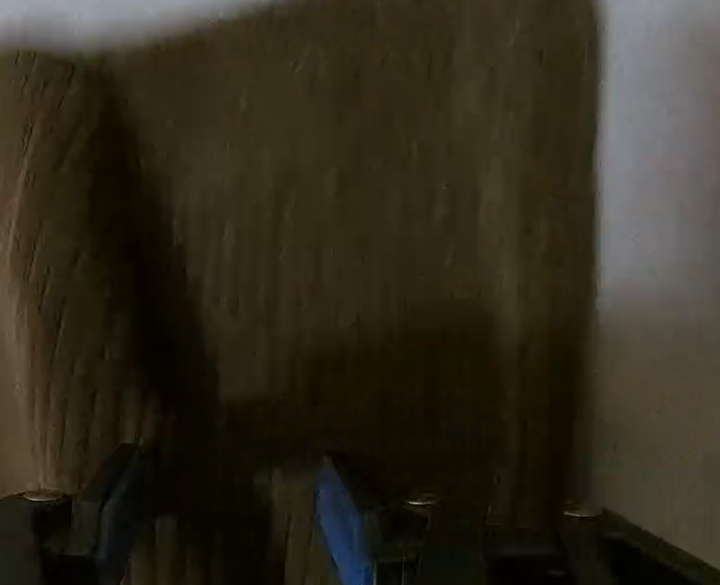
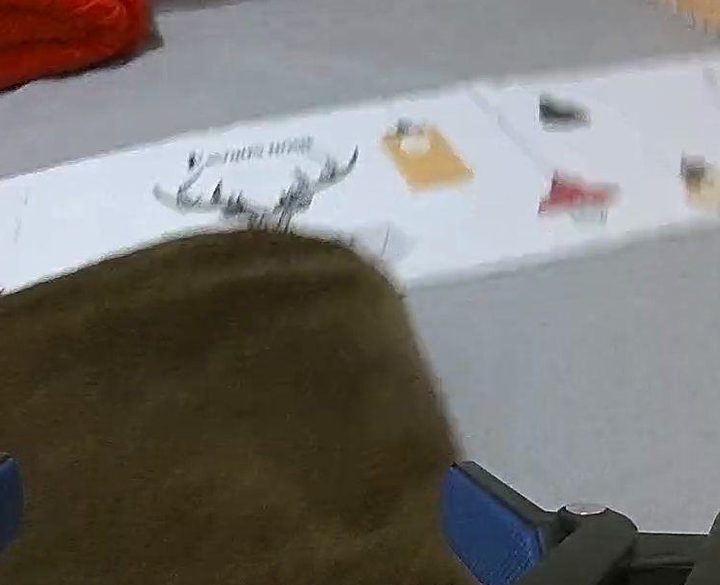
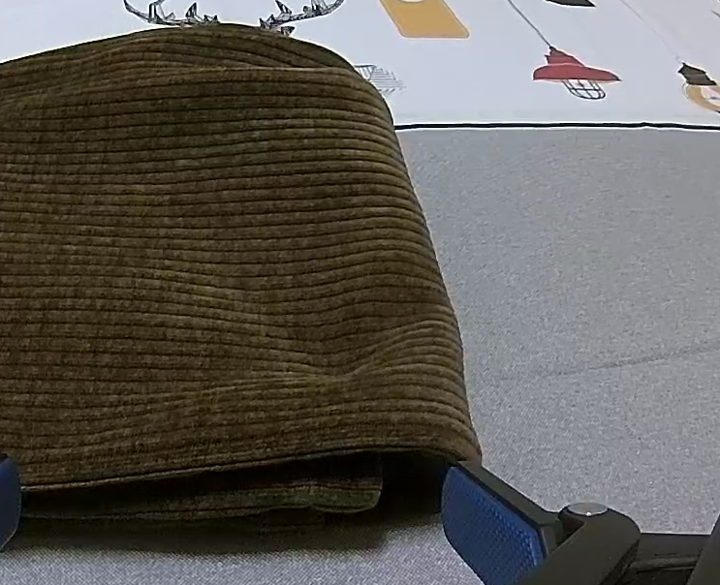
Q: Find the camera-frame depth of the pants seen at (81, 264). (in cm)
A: 26.9 cm
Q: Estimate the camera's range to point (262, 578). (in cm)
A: 24.7 cm
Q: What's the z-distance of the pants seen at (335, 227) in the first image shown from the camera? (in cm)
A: 15.7 cm
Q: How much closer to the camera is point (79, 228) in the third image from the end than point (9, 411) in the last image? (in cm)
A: 7.6 cm
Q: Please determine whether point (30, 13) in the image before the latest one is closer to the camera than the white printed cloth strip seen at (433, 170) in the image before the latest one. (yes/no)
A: no
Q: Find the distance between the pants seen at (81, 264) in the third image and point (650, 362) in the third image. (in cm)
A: 27.3 cm
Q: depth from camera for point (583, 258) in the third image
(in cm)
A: 39.3 cm
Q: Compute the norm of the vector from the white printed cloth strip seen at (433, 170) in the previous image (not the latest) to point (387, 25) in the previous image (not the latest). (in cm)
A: 43.0 cm
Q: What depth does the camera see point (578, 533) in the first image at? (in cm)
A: 8.9 cm
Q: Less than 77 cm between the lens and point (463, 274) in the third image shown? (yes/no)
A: yes
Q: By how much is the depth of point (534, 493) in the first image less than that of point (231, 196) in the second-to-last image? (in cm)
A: 48.6 cm
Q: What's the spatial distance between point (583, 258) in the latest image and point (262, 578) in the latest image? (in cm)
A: 24.9 cm
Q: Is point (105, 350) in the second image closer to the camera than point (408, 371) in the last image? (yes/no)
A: no
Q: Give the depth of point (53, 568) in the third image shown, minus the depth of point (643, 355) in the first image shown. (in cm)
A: 9.2 cm
